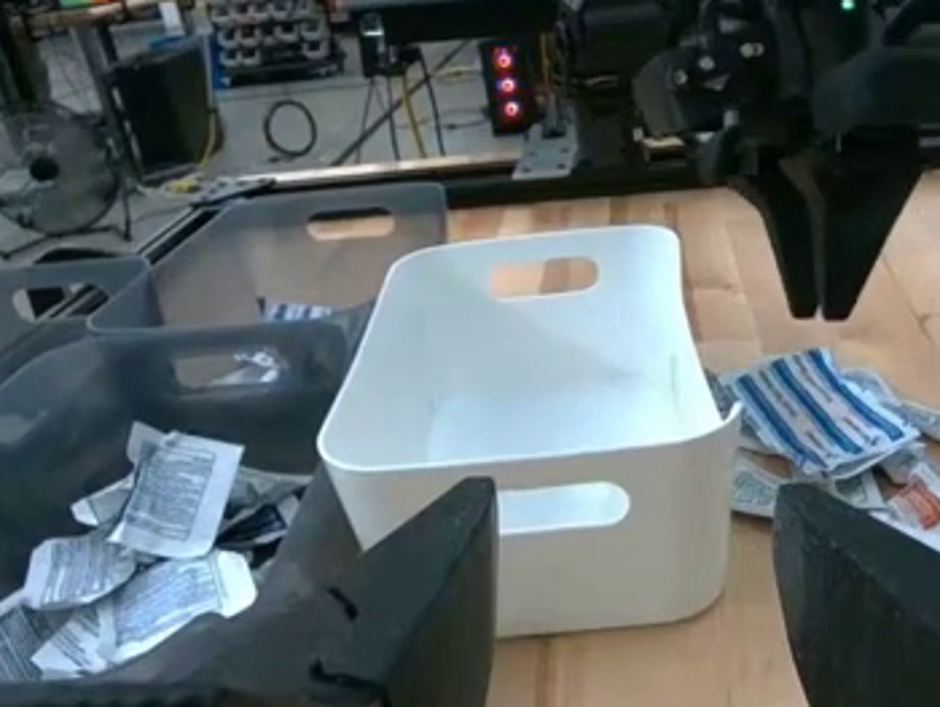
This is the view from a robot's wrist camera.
In terms of distance to the camera, between the blue-striped white packet located at 820,423 and the grey bin located at 253,262 the larger belongs to the grey bin.
Measured end to end, the grey bin located at 253,262 is approximately 6.7 inches.
The span of the grey bin located at 253,262 from edge to edge is 2.6 inches.
